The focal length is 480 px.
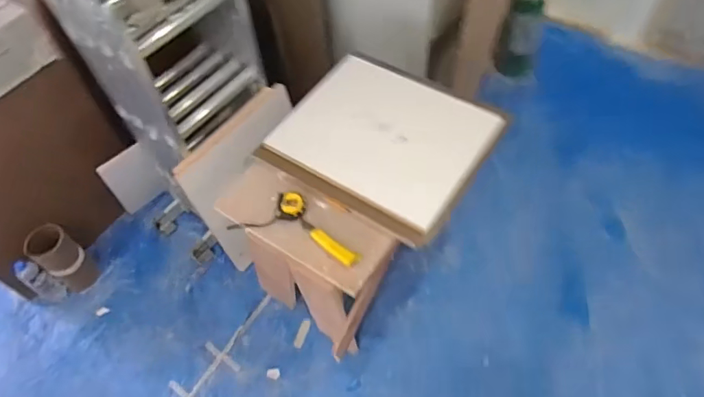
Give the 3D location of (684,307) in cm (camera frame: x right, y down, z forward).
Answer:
(105.7, 34.6, 153.0)

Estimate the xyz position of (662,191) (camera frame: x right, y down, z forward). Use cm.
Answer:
(112.7, -2.6, 174.7)

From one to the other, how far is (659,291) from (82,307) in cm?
192.6

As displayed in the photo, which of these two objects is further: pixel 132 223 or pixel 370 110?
pixel 132 223

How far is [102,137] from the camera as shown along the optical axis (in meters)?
1.610

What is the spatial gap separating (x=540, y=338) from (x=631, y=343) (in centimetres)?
32.8

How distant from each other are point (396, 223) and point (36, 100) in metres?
1.108

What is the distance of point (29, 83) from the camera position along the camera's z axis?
1363 millimetres

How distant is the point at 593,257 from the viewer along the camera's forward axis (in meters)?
1.641

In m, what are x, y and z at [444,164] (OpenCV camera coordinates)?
(0.227, -0.083, 1.177)

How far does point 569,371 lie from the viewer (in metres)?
1.421

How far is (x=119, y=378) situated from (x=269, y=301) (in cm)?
51.0

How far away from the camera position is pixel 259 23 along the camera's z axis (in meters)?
1.591

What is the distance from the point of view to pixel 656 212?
170.7 centimetres

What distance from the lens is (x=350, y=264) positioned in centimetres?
106.7

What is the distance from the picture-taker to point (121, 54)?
1.093m

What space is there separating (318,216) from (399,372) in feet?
1.943

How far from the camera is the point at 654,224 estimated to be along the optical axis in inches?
66.12

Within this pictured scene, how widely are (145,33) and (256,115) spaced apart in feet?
1.385

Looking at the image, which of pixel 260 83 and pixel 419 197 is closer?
pixel 419 197

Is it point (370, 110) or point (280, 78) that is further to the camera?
point (280, 78)

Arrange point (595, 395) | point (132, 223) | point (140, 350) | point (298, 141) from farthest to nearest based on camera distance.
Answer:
point (132, 223), point (140, 350), point (595, 395), point (298, 141)

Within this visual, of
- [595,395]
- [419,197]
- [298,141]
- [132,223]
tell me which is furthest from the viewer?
[132,223]
